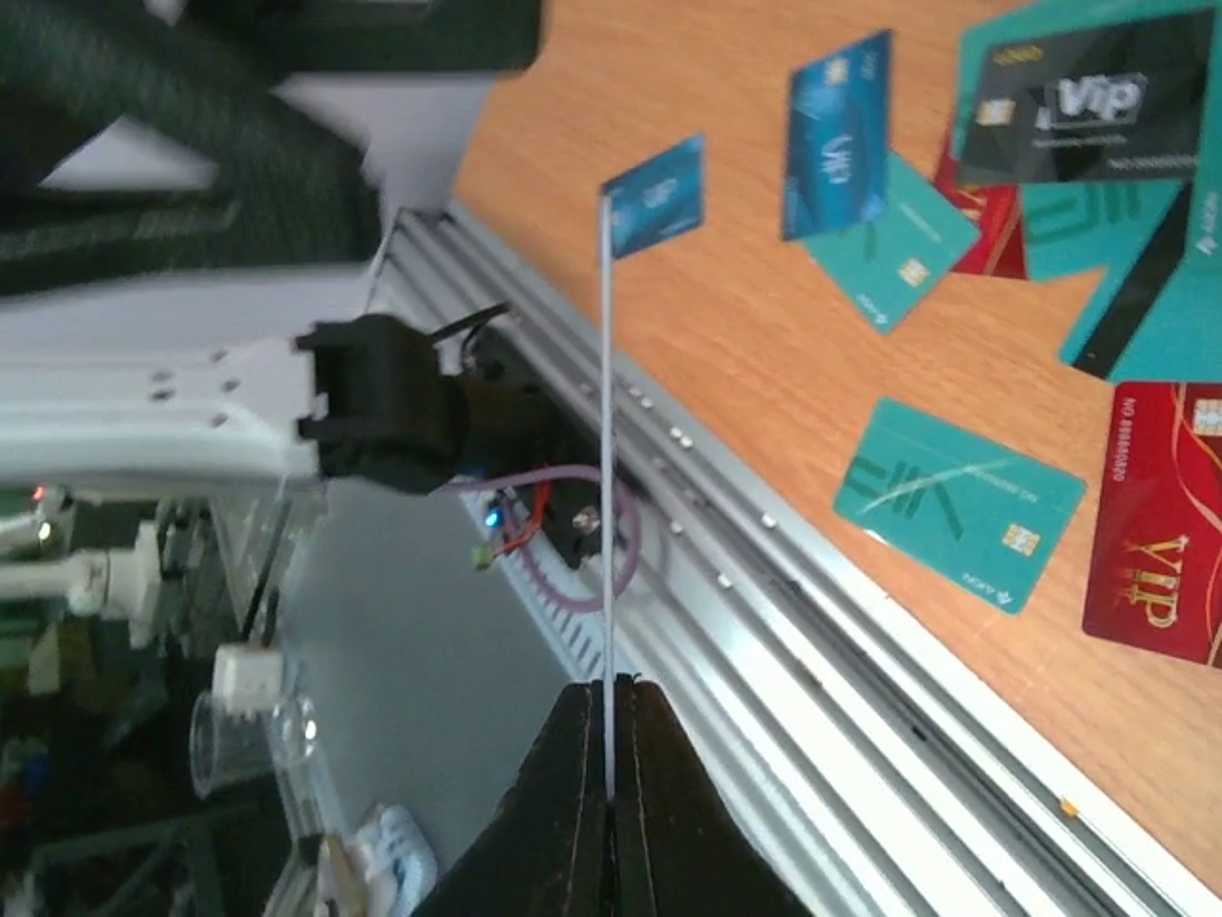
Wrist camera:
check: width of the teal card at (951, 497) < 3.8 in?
yes
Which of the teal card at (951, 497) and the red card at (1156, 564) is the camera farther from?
the teal card
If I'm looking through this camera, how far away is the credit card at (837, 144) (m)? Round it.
about 0.34 m
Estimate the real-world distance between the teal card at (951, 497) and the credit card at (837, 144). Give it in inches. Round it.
about 7 in
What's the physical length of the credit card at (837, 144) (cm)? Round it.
about 8 cm
